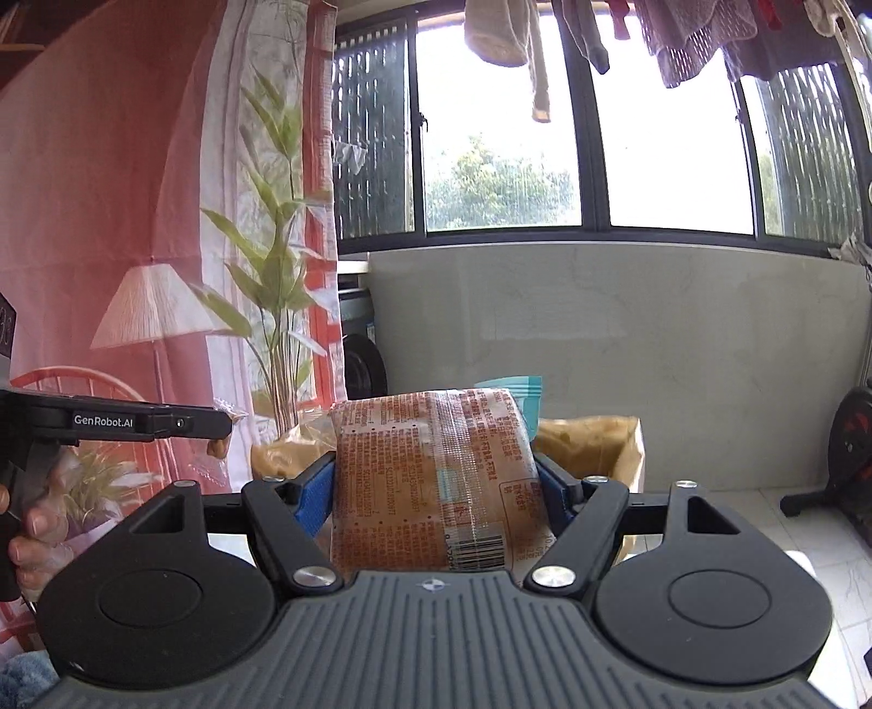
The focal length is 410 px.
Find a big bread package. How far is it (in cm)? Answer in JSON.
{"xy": [436, 480], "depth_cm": 11.3}
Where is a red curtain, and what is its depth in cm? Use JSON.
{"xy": [109, 217], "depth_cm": 43.4}
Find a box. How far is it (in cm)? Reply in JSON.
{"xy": [593, 442], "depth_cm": 35.3}
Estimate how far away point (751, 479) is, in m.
1.27
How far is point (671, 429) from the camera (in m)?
1.37
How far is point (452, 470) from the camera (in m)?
0.12
